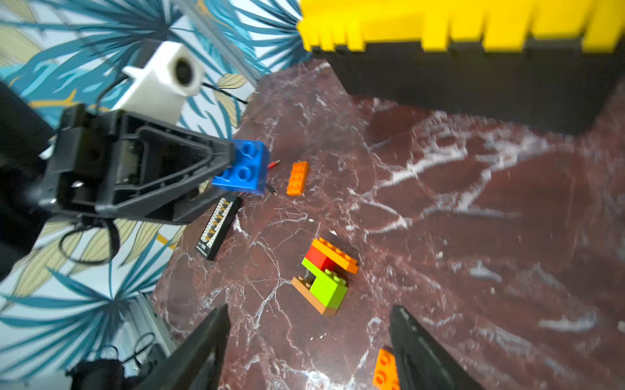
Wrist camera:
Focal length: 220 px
Operator: From the wrist camera, does the lego at column 244, row 177 show up left or right of the gripper?
Robot: Left
Operator: Along the approach direction, how far must the gripper still advance to reach the orange brick at column 348, row 263?
Robot: 14.7 cm
Operator: Sideways distance, fingertips to the orange brick at column 348, row 263?
Robot: 5.0 cm to the right
Operator: How should the TCP move vertically in its camera image, up or down, to point straight at the lego at column 244, row 177?
Robot: Up
